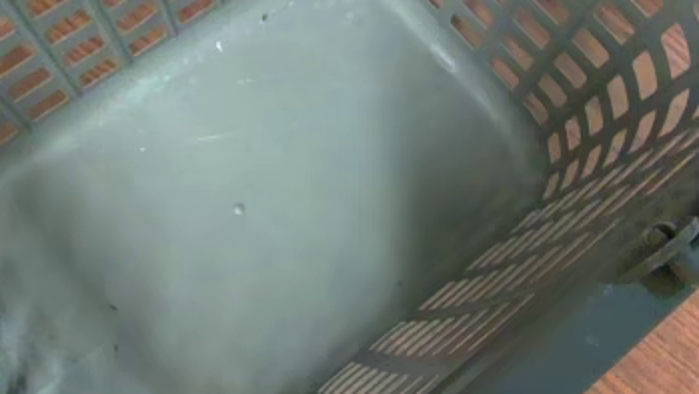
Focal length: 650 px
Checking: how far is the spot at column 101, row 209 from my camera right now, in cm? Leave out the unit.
39.4
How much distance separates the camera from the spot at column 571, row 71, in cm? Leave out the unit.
37.0
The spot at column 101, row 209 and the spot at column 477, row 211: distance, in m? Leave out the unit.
0.233
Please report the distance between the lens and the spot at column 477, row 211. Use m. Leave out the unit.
0.410
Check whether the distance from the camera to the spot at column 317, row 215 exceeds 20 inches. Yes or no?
no
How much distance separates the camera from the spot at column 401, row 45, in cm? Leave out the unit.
43.5
